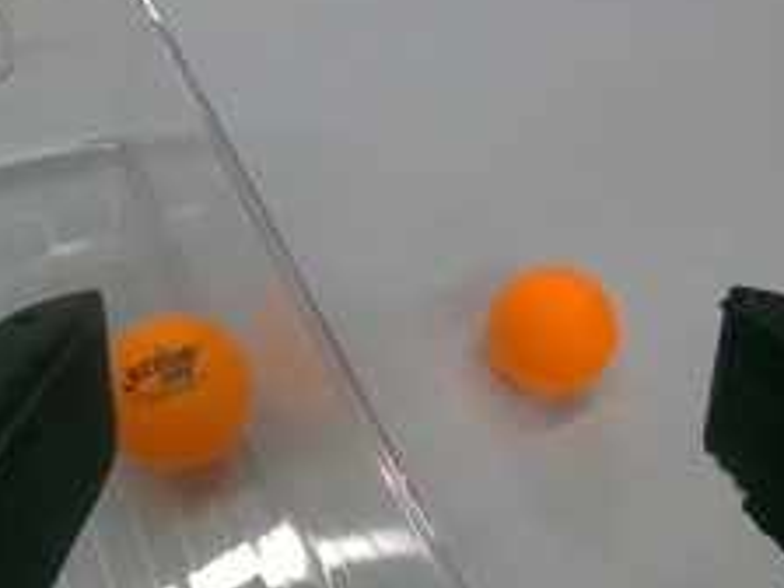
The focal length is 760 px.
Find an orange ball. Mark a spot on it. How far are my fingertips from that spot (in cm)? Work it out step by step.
Where the fingertips would meet: at (401, 334), depth ~ 11.4 cm
Orange ball: at (183, 386), depth ~ 18.8 cm
Ahead = object depth - fingertip depth = 18.8 - 11.4 = 7.4 cm
Right of the fingertips ~ -4.7 cm
Down from the fingertips ~ 1.8 cm
Straight-line distance = sqrt(ahead**2 + right**2 + down**2) = sqrt(7.4**2 + (-4.7)**2 + 1.8**2) = 8.9 cm
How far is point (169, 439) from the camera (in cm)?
18.7
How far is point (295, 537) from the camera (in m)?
0.207
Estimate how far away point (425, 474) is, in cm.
22.7
